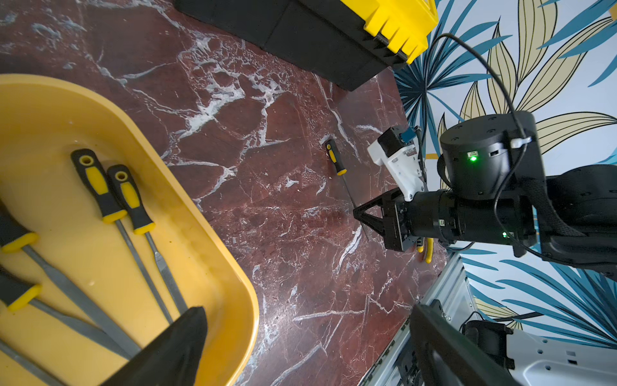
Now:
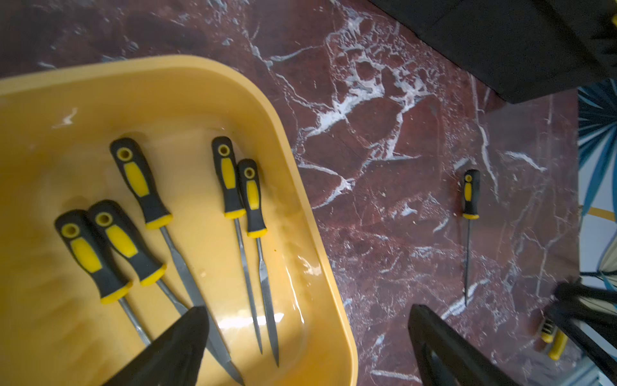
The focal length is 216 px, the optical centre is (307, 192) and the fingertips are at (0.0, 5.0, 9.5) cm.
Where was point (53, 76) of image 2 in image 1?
out of view
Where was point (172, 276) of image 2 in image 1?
[51, 293]
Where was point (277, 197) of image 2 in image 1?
[158, 193]
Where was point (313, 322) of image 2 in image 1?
[224, 293]
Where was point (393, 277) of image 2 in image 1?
[292, 237]
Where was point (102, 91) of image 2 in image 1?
out of view
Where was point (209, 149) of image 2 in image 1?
[69, 162]
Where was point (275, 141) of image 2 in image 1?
[137, 144]
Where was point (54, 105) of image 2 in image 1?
out of view
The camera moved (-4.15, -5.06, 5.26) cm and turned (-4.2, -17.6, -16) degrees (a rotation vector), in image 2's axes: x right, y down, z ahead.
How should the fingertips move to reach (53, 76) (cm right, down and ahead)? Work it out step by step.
Match in image 1: out of view, so can't triangulate
Depth ≈ 9.6 cm
Right of the camera ≈ -11.3 cm
Down from the camera ≈ -4.8 cm
Offset = (right, down, depth) - fingertips = (-11.3, -4.8, 9.6) - (0.0, 5.0, 9.5) = (-11.3, -9.8, 0.1) cm
Between the fingers? no
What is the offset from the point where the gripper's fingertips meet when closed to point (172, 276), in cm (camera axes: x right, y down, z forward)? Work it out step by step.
Match in image 1: (51, 293)
Lens distortion: small
Corrected for the turn = (51, 293) rotated by (4.2, 17.6, 16) degrees = (163, 206)
Parallax in y = 206 - 276 = -70 px
Pixels from centre = 206 - 192 = 14 px
Depth = (focal length · move down - pixels from centre · move ahead) / parallax = (216 · (-5.06) - 14 · 5.26) / (-70) = (-1092.96 - 73.64) / (-70) = -1166.6 / (-70) = 16.7 cm
Right of the camera ≈ -10.5 cm
Down from the camera ≈ 6.1 cm
Offset = (right, down, depth) - fingertips = (-10.5, 6.1, 16.7) - (0.0, 5.0, 9.5) = (-10.5, 1.1, 7.2) cm
Between the fingers? no
